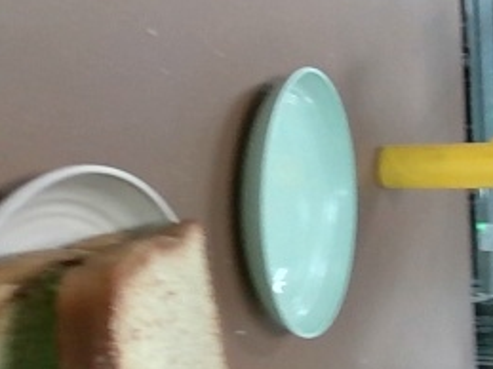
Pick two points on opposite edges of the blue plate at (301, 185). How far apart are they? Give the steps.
True span ≈ 19.6 cm
Edges: (298, 71), (298, 335)
Span in the image = 335 - 71 = 264 px
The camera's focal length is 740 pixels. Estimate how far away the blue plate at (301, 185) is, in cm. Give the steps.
Distance = focal length × true span / span in the image = 740 × 19.6 / 264 = 54.9 cm
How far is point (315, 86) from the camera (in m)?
0.570
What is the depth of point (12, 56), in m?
0.308
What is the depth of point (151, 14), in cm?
40.5
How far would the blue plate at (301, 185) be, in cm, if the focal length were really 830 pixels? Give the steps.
Distance = focal length × true span / span in the image = 830 × 19.6 / 264 = 61.6 cm
